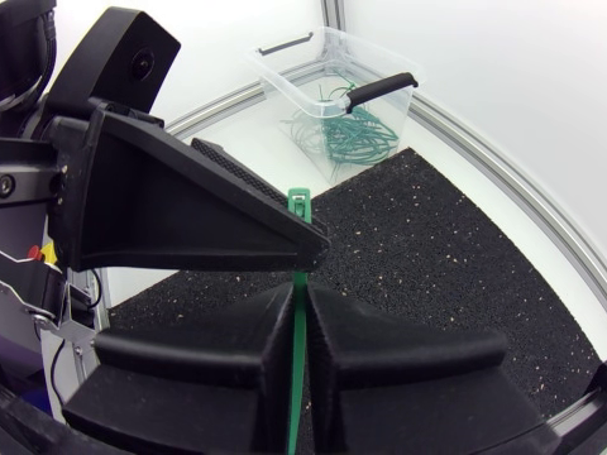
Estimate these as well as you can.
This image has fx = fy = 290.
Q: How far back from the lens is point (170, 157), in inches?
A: About 3.4 in.
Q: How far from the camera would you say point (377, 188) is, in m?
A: About 0.433 m.
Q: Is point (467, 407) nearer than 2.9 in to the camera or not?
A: Yes.
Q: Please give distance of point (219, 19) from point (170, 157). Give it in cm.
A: About 59.4 cm.
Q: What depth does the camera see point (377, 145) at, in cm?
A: About 45.0 cm.
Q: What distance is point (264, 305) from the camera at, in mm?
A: About 75 mm.
